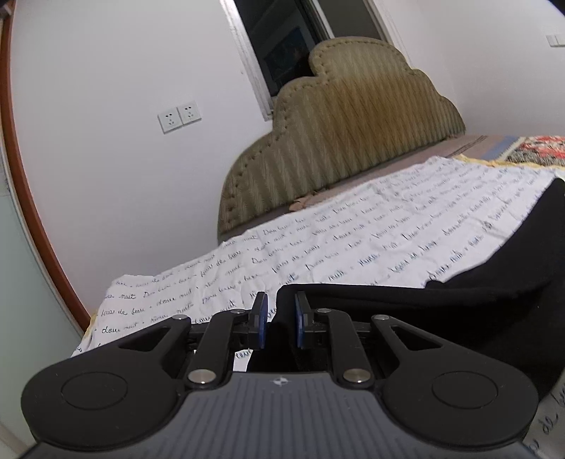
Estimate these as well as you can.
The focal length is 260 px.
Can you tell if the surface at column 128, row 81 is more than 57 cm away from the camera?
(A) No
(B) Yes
B
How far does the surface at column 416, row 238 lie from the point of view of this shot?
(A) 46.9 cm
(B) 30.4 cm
A
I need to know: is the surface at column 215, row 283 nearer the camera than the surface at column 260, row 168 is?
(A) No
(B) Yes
B
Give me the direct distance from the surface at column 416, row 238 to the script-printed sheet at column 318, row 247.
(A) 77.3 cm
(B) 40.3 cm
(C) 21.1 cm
C
